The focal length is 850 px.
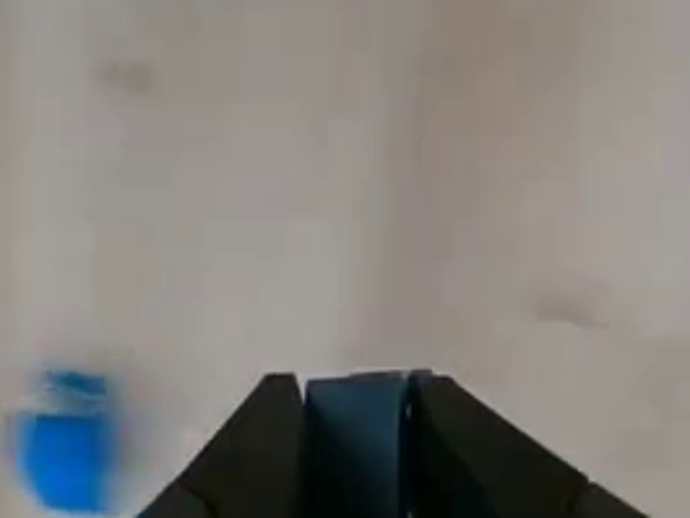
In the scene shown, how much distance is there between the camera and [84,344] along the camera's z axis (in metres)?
0.226

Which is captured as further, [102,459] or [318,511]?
[102,459]

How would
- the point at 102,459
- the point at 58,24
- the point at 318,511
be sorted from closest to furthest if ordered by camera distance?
the point at 318,511
the point at 58,24
the point at 102,459

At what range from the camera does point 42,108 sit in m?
0.200

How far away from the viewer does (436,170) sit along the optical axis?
206mm

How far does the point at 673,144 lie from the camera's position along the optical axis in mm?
204

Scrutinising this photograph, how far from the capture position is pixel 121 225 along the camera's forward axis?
21.2cm

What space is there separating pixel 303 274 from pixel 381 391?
4.75 inches

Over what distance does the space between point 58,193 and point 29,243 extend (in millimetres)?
16

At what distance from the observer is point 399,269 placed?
21.7 centimetres

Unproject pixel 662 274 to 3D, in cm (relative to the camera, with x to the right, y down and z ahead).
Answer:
(7.9, 0.4, 21.7)

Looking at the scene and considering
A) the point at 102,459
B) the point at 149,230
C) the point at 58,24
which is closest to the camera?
the point at 58,24

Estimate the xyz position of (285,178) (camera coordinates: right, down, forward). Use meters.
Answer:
(-0.015, -0.020, 0.207)

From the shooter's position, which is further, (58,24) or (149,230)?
(149,230)

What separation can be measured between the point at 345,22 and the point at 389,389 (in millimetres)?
116

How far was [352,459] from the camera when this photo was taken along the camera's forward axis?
9.5 cm

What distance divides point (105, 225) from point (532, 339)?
114mm

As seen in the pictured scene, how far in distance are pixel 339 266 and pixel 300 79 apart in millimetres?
49

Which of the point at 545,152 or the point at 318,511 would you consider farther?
the point at 545,152

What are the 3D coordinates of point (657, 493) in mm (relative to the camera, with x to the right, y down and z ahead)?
(88, 66, 244)

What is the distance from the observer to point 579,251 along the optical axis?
21.5 centimetres

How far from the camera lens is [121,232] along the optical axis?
0.213m

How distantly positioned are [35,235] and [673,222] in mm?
159
